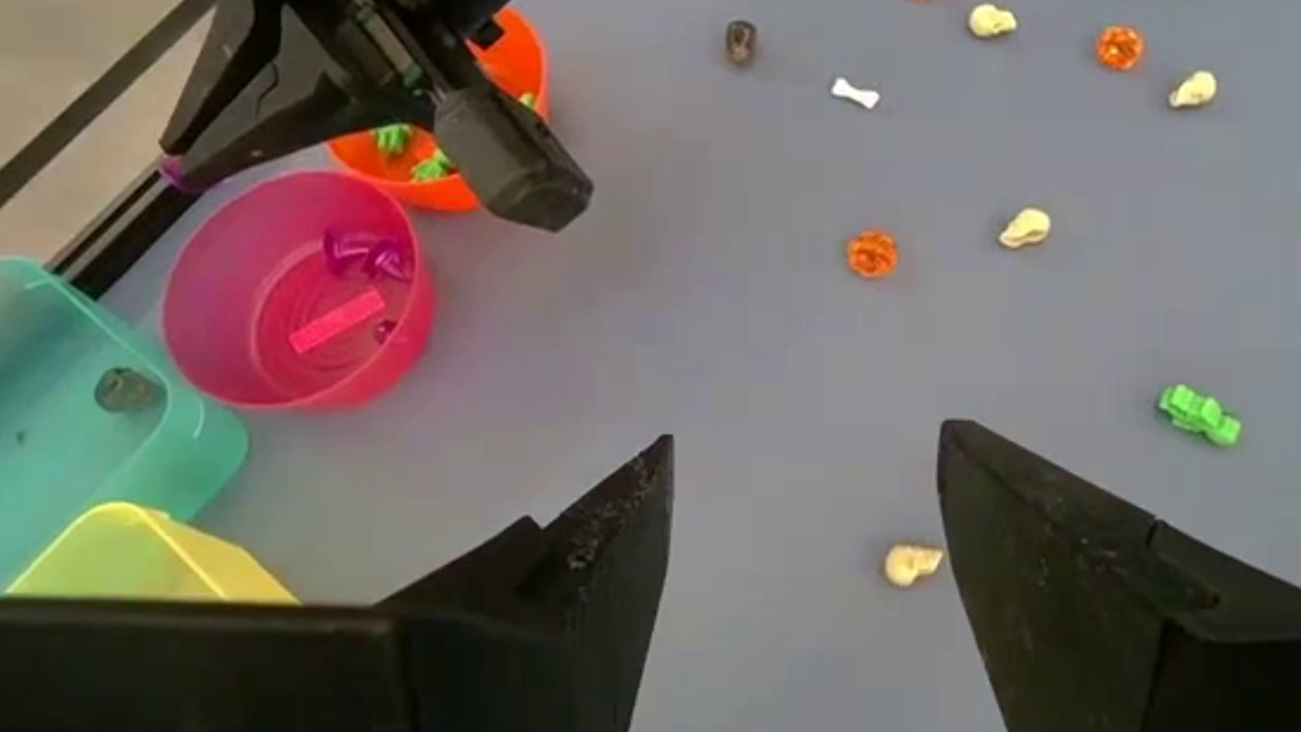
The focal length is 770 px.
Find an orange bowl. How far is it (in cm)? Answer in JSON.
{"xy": [513, 60], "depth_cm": 41.2}
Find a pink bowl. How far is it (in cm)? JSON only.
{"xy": [298, 329], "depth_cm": 38.1}
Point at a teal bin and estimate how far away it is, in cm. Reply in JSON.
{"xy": [88, 428], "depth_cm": 37.0}
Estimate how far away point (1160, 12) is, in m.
0.424
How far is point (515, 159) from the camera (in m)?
0.202
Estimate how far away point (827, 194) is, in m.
0.395
